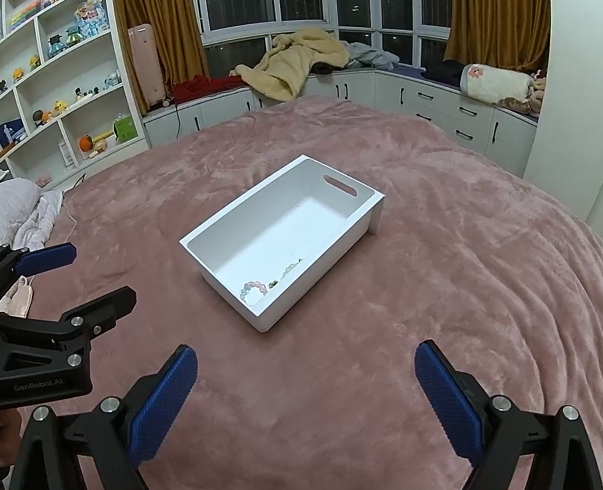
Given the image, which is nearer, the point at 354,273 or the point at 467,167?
the point at 354,273

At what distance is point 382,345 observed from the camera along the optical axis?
1.193ft

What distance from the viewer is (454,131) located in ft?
5.14

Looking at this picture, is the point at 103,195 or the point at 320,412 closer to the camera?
the point at 320,412

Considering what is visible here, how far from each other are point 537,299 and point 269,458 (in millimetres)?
496

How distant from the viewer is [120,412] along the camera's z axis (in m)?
0.06

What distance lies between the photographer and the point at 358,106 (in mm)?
1068

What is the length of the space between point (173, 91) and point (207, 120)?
1.210 feet

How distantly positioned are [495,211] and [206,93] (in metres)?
1.69

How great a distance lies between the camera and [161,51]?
4.497 feet

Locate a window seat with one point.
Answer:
(417, 76)

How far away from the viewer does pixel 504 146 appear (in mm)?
1267

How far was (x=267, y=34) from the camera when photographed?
73.75 inches

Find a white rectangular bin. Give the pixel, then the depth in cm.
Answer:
(339, 231), 40.6 cm

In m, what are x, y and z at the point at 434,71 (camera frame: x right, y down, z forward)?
(0.924, -1.249, 1.548)

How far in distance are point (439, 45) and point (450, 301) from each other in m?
2.52

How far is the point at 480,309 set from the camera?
0.37 meters

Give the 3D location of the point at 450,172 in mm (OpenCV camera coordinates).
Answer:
(397, -201, 663)

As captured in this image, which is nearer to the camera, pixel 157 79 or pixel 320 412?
pixel 320 412
